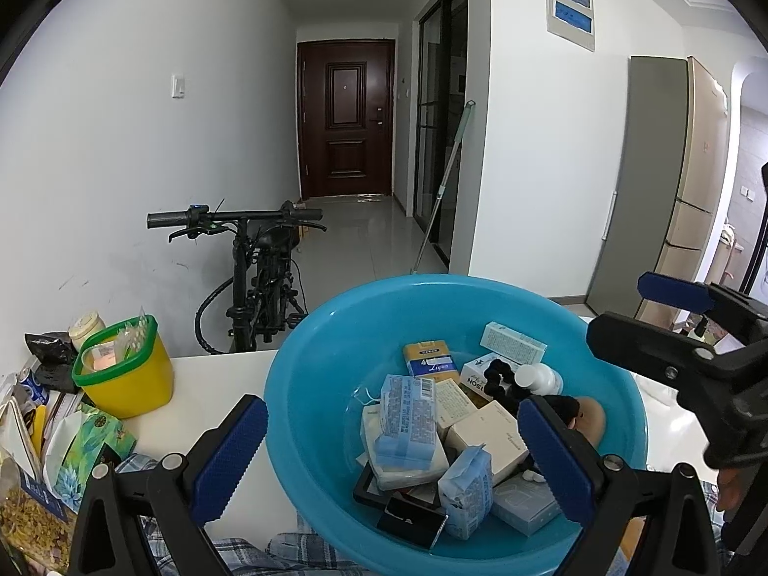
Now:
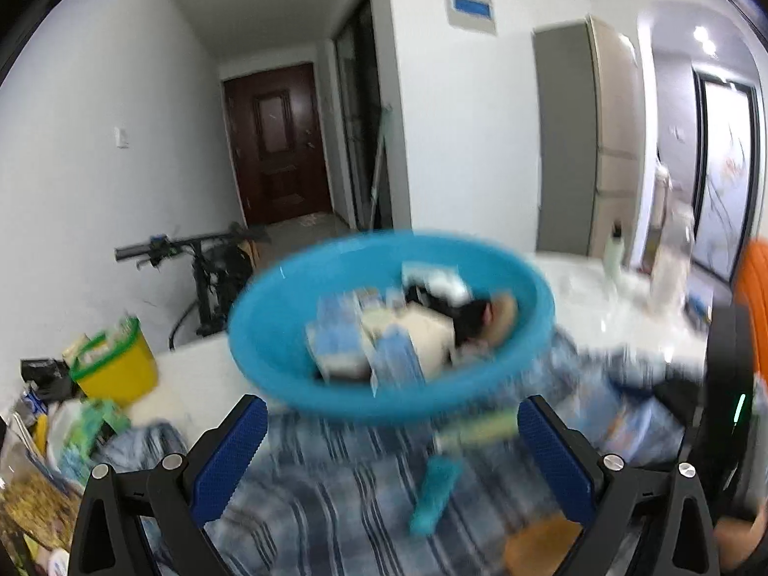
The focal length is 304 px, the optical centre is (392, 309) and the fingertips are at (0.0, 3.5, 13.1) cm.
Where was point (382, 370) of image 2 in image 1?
[451, 496]
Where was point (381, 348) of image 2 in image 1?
[456, 468]
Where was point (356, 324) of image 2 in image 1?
[430, 425]
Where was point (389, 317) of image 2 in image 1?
[465, 410]
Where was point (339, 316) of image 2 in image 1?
[409, 409]
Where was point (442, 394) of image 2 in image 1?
[525, 568]
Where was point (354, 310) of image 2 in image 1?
[429, 400]
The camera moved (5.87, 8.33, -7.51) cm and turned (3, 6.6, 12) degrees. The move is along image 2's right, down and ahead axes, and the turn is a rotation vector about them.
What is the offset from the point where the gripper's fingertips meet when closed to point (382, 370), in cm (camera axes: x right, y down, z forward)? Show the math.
In image 1: (451, 496)
Lens distortion: too large to triangulate
Depth by eye ≈ 25.5 cm
Right of the camera = (x - centre x) × depth / focal length = (382 - 392) × 25.5 / 304 = -0.8 cm
Down from the camera = (y - centre y) × depth / focal length = (370 - 309) × 25.5 / 304 = 5.1 cm
From the fingertips = (right, down, depth) - fingertips = (-0.8, 5.1, 25.5) - (0.0, 3.5, 13.1) = (-0.8, 1.6, 12.4) cm
Is that point where the fingertips would close? no
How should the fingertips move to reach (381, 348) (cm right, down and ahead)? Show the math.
In image 1: (456, 468)
Lens distortion: too large to triangulate
Depth by eye ≈ 25.3 cm
Right of the camera = (x - centre x) × depth / focal length = (381 - 392) × 25.3 / 304 = -0.9 cm
Down from the camera = (y - centre y) × depth / focal length = (348 - 309) × 25.3 / 304 = 3.2 cm
From the fingertips = (right, down, depth) - fingertips = (-0.9, 3.2, 25.3) - (0.0, 3.5, 13.1) = (-0.9, -0.3, 12.2) cm
Is that point where the fingertips would close? no
